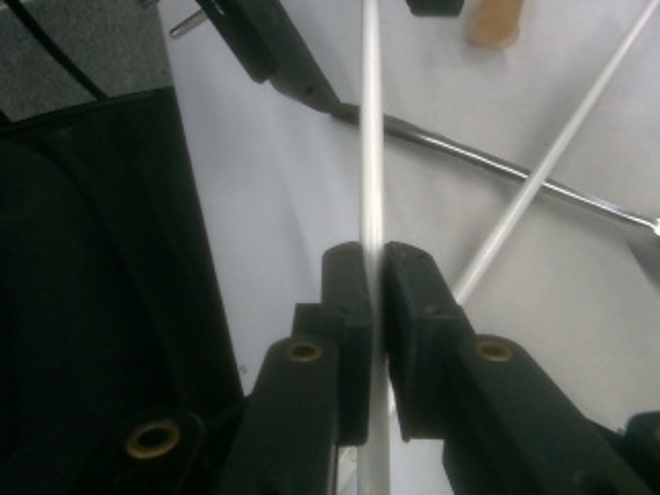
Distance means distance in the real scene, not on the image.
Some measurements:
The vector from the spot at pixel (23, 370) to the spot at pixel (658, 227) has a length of 26.0 cm.
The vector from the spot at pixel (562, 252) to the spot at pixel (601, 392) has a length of 5.1 cm.
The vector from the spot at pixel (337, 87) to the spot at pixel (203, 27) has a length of 7.2 cm.
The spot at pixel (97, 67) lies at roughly 97.1 cm from the camera.
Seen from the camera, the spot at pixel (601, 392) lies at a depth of 15.5 cm.
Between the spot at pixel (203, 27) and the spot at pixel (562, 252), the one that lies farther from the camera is the spot at pixel (203, 27).
